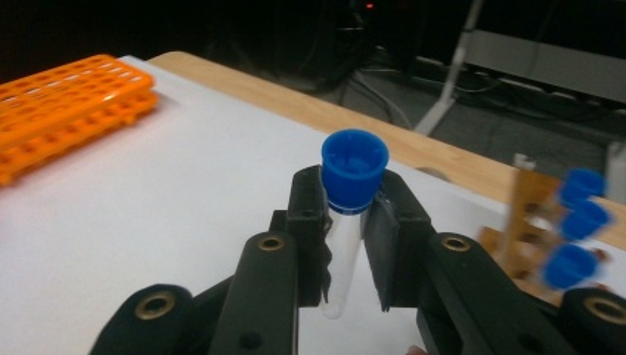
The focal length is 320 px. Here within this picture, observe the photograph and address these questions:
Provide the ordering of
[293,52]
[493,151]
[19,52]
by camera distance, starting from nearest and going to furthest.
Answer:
[19,52]
[493,151]
[293,52]

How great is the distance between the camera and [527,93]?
5.842ft

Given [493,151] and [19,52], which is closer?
[19,52]

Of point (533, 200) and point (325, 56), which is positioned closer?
point (533, 200)

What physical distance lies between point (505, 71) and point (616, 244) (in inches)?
54.17

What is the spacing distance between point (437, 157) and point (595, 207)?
25.8 cm

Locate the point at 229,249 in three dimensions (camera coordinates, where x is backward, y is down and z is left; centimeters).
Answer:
(-27.9, 6.3, 7.2)

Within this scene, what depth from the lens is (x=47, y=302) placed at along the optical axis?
0.791 feet

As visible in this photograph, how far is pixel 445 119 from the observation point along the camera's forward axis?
5.205 feet

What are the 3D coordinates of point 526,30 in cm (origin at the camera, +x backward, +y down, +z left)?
(-142.5, -65.6, -95.8)

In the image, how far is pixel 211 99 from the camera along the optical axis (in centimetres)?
46.1

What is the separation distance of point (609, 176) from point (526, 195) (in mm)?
1446

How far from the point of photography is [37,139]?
0.346 m

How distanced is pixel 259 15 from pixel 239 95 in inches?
44.33

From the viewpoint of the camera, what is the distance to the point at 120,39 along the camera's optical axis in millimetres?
1178

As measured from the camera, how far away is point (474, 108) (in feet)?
5.439

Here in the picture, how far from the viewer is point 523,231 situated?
0.194m

